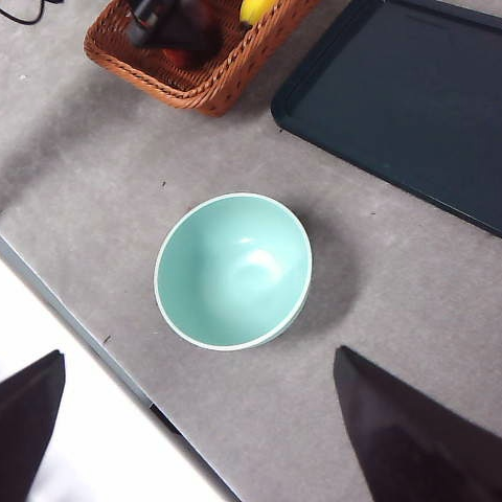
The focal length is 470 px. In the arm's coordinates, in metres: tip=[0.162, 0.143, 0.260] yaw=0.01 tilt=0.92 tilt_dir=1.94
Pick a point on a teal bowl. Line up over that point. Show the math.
Teal bowl: at (234, 261)
Spot straight below the gripper: (345, 443)
Offset right in the picture ≈ -0.069 m
Offset up in the picture ≈ 0.141 m
Picture right, in the arm's axes = (cos(yaw), sin(yaw)) = (cos(0.01), sin(0.01)) = (1.000, 0.010)
Picture up, in the arm's axes = (-sin(yaw), cos(yaw)) = (-0.010, 1.000)
Move = offset right × picture right + offset up × picture up = -0.069 × (1.000, 0.010) + 0.141 × (-0.010, 1.000) = (-0.070, 0.140) m
Goal = tip + move = (0.162, 0.143) + (-0.070, 0.140) = (0.092, 0.283) m
Length of the move = √((-0.070)² + 0.140²) = 0.157 m
Lined up before moving (within 0.02 m)? 0.157 ≥ 0.02, so no
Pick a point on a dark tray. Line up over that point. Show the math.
Dark tray: at (411, 88)
Spot straight below the gripper: (345, 443)
Offset right in the picture ≈ 0.091 m
Offset up in the picture ≈ 0.273 m
Picture right, in the arm's axes = (cos(yaw), sin(yaw)) = (cos(0.01), sin(0.01)) = (1.000, 0.010)
Picture up, in the arm's axes = (-sin(yaw), cos(yaw)) = (-0.010, 1.000)
Move = offset right × picture right + offset up × picture up = 0.091 × (1.000, 0.010) + 0.273 × (-0.010, 1.000) = (0.088, 0.274) m
Goal = tip + move = (0.162, 0.143) + (0.088, 0.274) = (0.250, 0.417) m
Length of the move = √(0.088² + 0.274²) = 0.288 m
Lined up before moving (within 0.02 m)? 0.288 ≥ 0.02, so no
